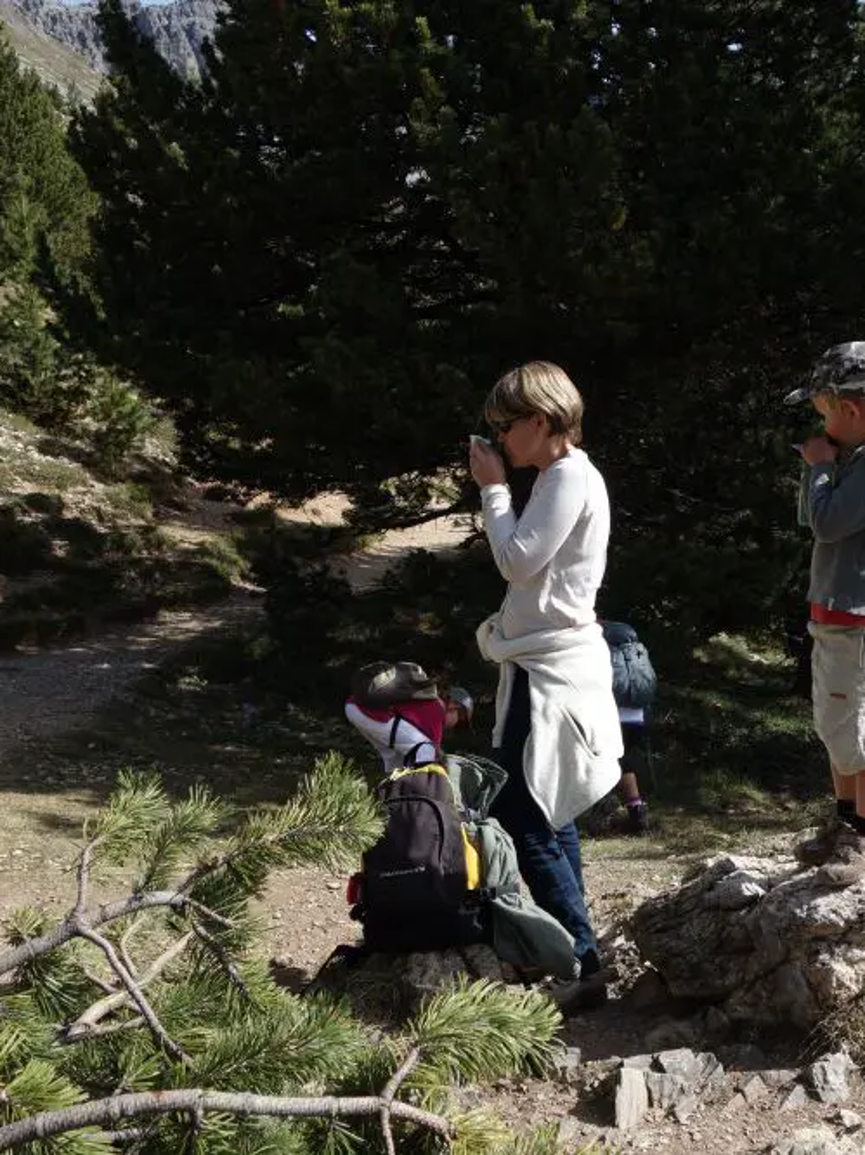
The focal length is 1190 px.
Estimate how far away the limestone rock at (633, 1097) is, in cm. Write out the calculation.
Endpoints: (626, 1063), (628, 1131)
Actual span ≈ 18.5 cm
Apparent span = √((628 - 626)² + (1131 - 1063)²) = 68 px
Depth = focal length × actual span / apparent span = 1190 × 18.5 / 68 = 323.8 cm
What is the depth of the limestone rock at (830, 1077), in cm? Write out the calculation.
Endpoints: (831, 1052), (831, 1104)
Actual span ≈ 14.7 cm
Apparent span = 1104 - 1052 = 52 px
Depth = focal length × actual span / apparent span = 1190 × 14.7 / 52 = 336.4 cm
